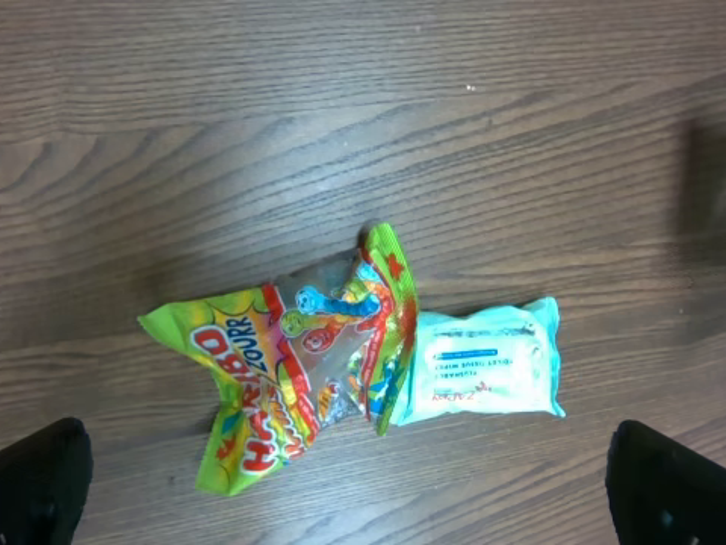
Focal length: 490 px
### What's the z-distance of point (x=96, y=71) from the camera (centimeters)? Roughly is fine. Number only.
29

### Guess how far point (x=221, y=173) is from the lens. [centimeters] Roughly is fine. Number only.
31

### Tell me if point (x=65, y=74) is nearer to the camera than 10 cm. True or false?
false

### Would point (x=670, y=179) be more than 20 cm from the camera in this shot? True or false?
true

